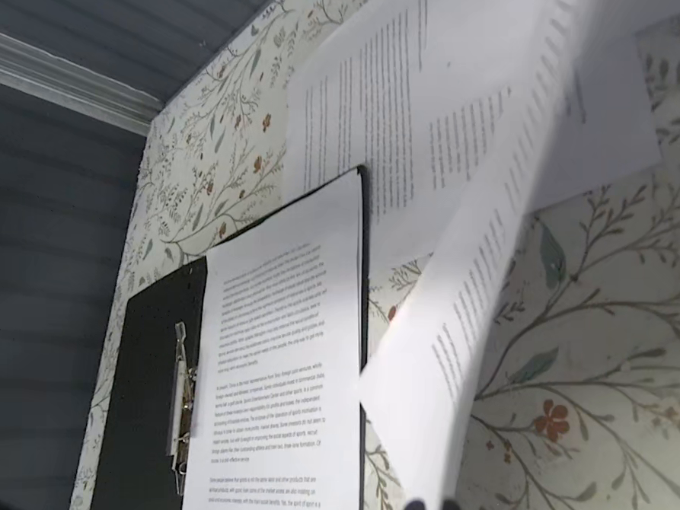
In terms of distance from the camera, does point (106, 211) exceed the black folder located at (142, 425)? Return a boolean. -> true
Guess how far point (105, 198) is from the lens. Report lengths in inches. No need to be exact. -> Somewhere near 34 in.
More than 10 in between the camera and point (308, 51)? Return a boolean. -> true
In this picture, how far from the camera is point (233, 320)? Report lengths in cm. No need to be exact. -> Looks like 45 cm.
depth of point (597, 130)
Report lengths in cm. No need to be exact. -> 21 cm or so.
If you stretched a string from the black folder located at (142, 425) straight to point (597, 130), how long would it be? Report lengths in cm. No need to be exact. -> Close to 53 cm.
